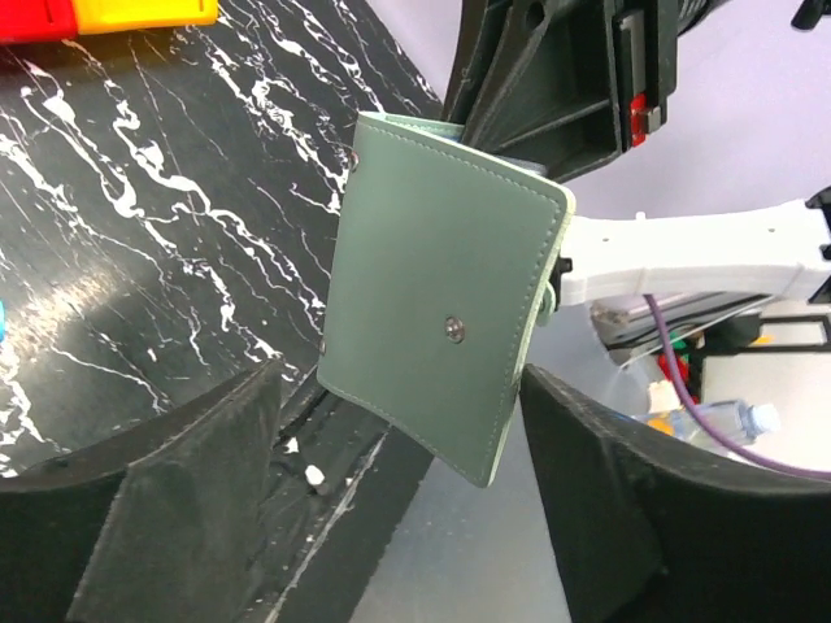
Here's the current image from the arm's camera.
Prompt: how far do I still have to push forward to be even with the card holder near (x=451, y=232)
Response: 2.8 cm

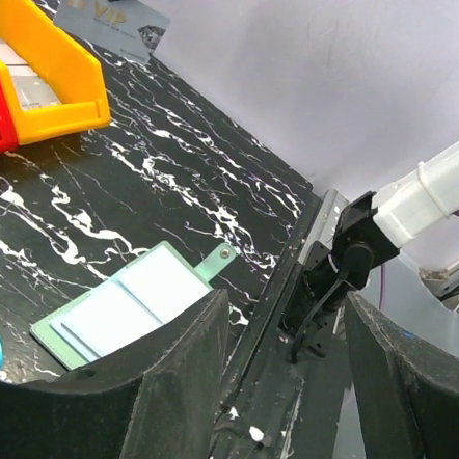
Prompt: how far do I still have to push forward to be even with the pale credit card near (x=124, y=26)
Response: 30.8 cm

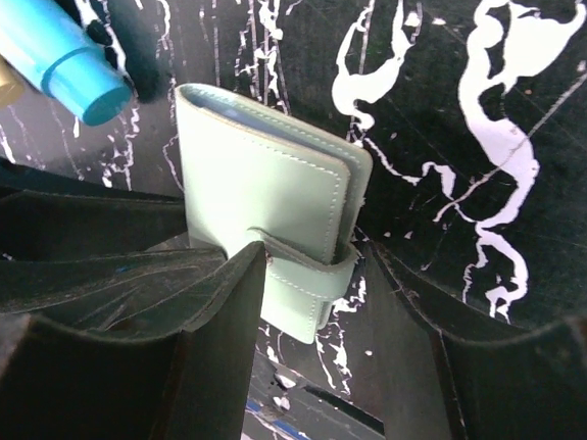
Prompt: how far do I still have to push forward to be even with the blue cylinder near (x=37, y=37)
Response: 7.1 cm

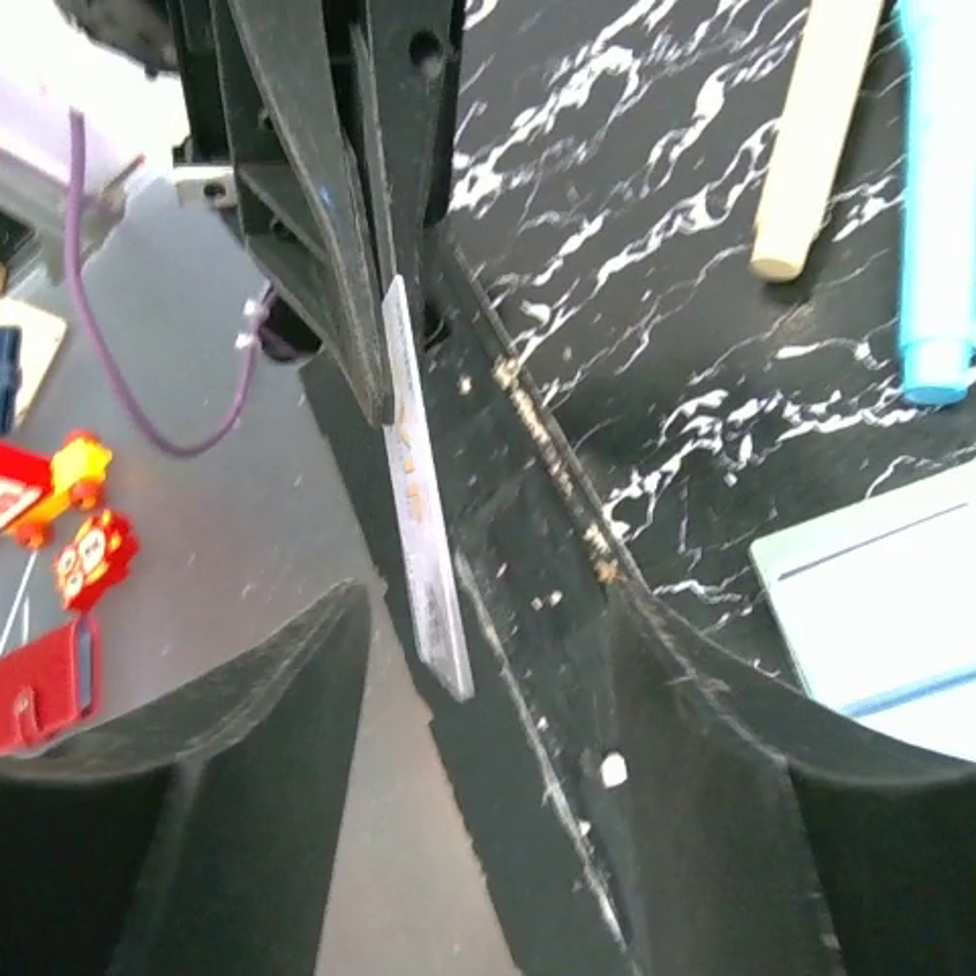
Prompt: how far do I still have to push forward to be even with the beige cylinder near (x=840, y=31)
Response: 35.6 cm

